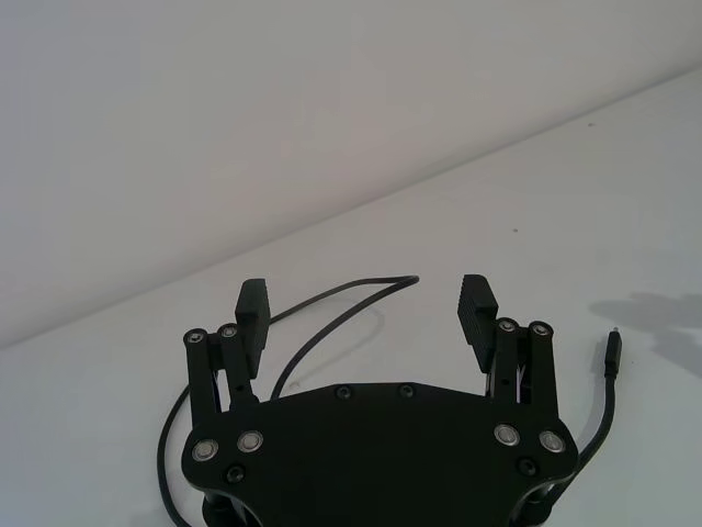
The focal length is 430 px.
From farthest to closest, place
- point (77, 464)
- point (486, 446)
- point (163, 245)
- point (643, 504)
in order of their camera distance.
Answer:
point (163, 245) > point (77, 464) > point (643, 504) > point (486, 446)

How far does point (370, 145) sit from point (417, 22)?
156 mm

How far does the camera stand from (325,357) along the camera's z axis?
41.1 cm

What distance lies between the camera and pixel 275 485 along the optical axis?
0.322 ft

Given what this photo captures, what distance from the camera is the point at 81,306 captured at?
19.57 inches

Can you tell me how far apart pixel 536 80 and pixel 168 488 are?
0.68 m

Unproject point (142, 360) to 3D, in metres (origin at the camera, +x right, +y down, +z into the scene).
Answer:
(-0.224, 0.102, 0.462)

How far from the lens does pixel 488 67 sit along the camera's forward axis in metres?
0.60

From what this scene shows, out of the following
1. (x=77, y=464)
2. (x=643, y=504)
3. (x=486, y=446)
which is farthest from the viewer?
(x=77, y=464)

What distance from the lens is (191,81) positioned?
0.46m

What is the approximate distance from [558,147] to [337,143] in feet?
1.04

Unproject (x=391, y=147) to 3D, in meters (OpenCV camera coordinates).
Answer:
(0.057, -0.162, 0.596)

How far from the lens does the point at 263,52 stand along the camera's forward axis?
1.535 feet

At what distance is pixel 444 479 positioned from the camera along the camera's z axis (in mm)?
99

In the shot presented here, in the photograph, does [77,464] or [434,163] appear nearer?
[77,464]

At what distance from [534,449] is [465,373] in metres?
0.27

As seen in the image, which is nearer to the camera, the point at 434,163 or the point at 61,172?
the point at 61,172

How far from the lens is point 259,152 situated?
51.9 cm

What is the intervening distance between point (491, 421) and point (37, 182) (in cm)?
49.3

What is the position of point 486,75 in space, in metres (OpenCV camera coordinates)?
(0.193, -0.269, 0.606)

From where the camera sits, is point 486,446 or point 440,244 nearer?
point 486,446

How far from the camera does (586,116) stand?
66.7 centimetres

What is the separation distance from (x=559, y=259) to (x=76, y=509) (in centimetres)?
49.0
